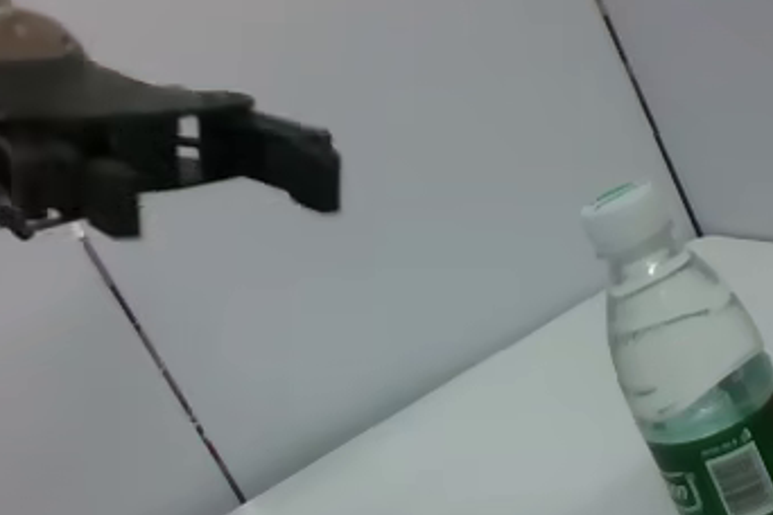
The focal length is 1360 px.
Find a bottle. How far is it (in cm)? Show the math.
Pixel: (713, 432)
Edges: (634, 422), (769, 359)
Apparent size = sqrt((769 - 634)^2 + (422 - 359)^2) = 149 px
Real size ≈ 5.9 cm
Depth = focal length * real size / apparent size = 1360 * 5.9 / 149 = 53.9 cm
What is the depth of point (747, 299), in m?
0.891
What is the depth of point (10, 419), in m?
0.914
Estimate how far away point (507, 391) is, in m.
0.939
